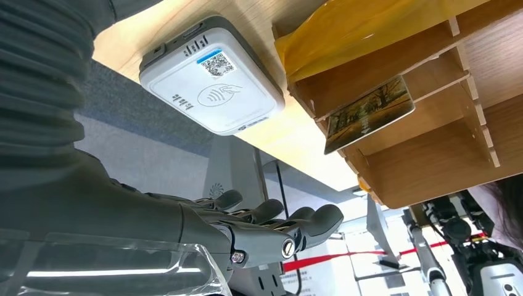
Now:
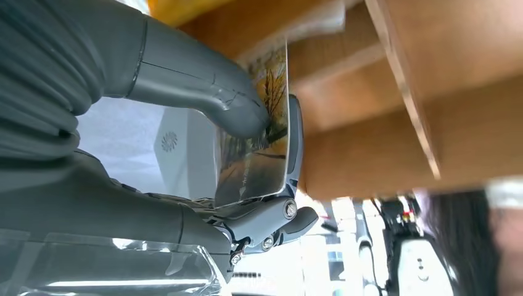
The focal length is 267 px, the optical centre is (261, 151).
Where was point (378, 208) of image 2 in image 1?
[441, 233]
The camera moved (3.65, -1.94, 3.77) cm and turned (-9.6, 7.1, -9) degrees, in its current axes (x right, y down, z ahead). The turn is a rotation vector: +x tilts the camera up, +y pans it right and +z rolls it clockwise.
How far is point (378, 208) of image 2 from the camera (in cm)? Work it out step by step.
Same point in image 1: (441, 233)
Lens distortion: small
Without the rotation = (441, 233) rotated by (9.6, -7.1, 9) degrees = (381, 204)
Parallax in y = 204 − 208 = -4 px, too small to triangulate
Depth by eye ≈ 181.2 cm
